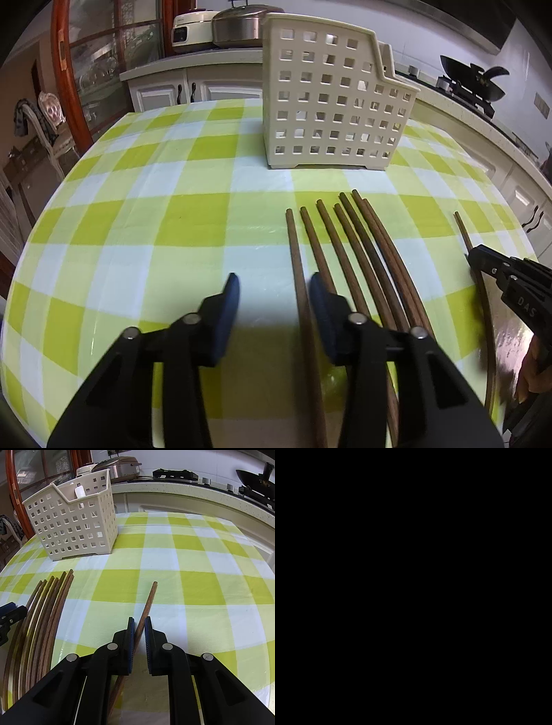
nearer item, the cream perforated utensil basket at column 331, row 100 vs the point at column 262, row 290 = The point at column 262, row 290
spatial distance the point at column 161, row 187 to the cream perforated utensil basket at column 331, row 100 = 17.6 centimeters
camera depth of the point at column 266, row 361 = 10.1 centimeters
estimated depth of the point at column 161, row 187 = 18.7 centimeters
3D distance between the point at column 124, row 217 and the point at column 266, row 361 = 17.0 centimeters
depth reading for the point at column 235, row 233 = 15.6 centimeters
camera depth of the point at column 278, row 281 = 13.3 centimeters
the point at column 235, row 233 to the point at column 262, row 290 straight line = 4.9 centimeters
